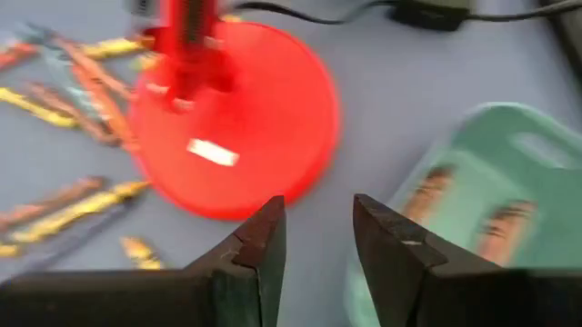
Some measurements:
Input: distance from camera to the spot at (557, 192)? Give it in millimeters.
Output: Roughly 190 mm from the viewpoint.
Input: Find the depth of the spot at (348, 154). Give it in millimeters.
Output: About 222 mm from the camera.
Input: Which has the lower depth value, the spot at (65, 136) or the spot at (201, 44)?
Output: Going with the spot at (201, 44).
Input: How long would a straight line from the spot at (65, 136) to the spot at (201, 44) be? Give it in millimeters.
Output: Approximately 160 mm.
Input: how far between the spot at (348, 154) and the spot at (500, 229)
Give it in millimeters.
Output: Approximately 115 mm.
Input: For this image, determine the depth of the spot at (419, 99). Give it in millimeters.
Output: Roughly 231 mm.
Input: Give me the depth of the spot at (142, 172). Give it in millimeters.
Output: I'd say 220 mm.
